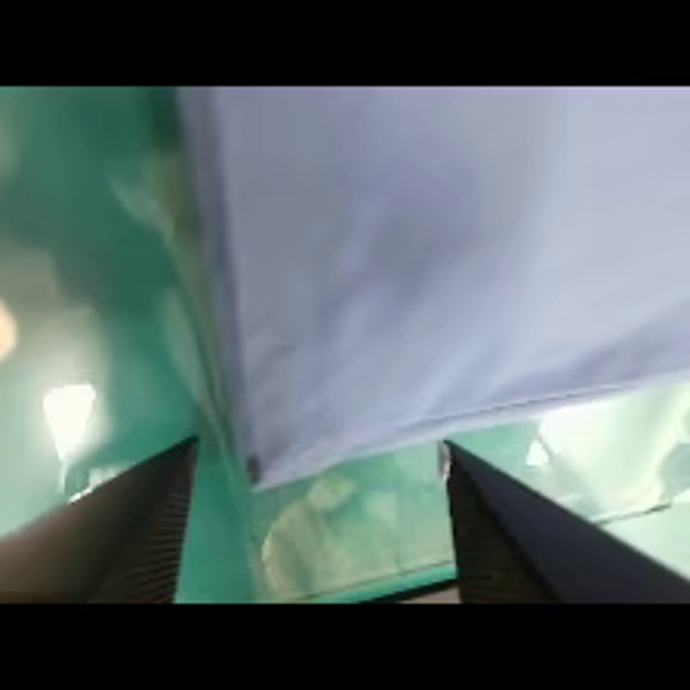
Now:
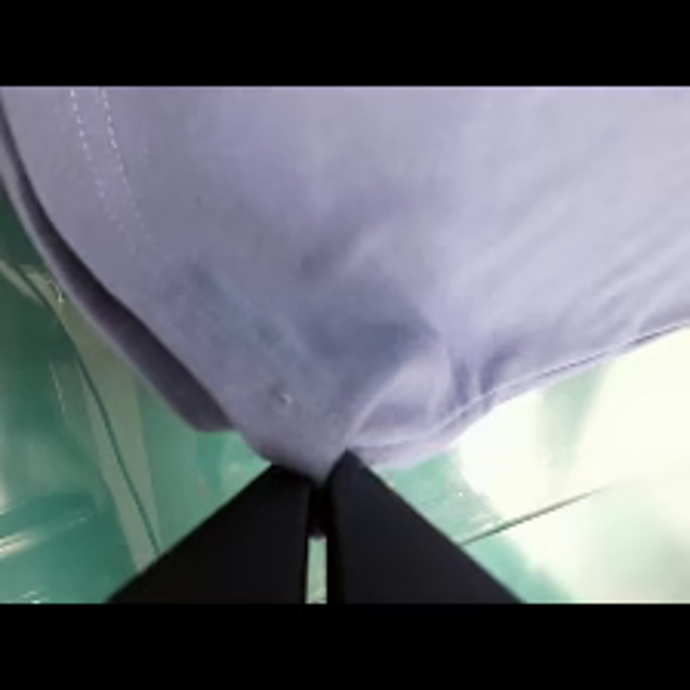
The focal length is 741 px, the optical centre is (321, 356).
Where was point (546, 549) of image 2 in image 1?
[661, 544]
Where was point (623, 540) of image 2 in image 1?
out of view
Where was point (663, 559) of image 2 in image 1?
out of view
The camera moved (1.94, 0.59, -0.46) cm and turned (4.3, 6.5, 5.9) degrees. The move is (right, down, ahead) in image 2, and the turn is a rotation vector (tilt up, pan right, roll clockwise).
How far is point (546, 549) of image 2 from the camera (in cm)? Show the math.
In image 1: (661, 544)
Lens distortion: small
Without the rotation = (661, 544) rotated by (-4.3, -6.5, -5.9) degrees = (589, 563)
Disparity in x = 589 − 546 = 43 px
Pixels from centre = 589 − 321 = 268 px
Depth = (focal length × move right − pixels from centre × move ahead) ÷ disparity = (741 × 1.94 − 268 × (-0.46)) ÷ 43 = (1437.54 − (-123.28)) ÷ 43 = 1560.82 ÷ 43 = 36.3 cm
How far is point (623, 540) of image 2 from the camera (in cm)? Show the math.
In image 1: out of view, so can't triangulate
Estimated depth ≈ 39.4 cm
